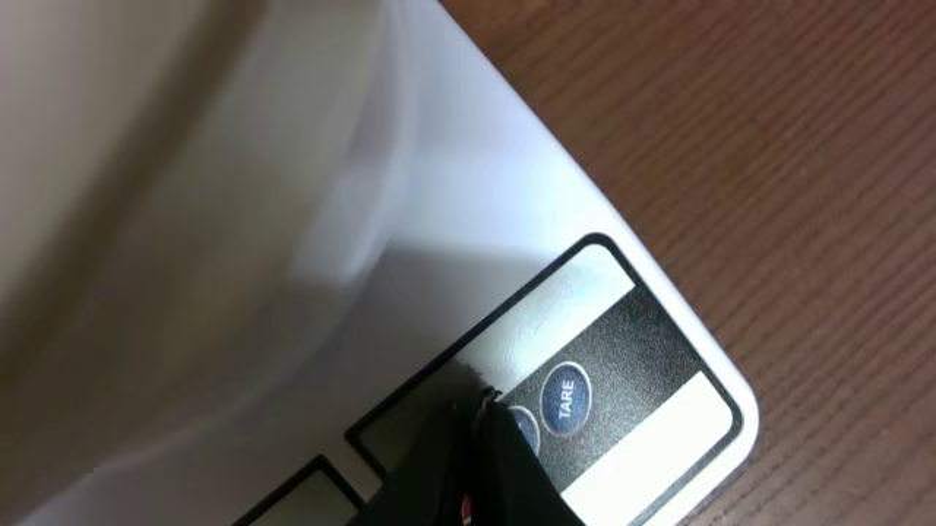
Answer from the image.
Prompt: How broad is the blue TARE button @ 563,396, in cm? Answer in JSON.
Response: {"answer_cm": 1.1}

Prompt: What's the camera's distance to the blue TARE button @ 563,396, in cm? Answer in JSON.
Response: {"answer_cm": 9.9}

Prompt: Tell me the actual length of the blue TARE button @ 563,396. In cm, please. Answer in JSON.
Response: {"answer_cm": 1.5}

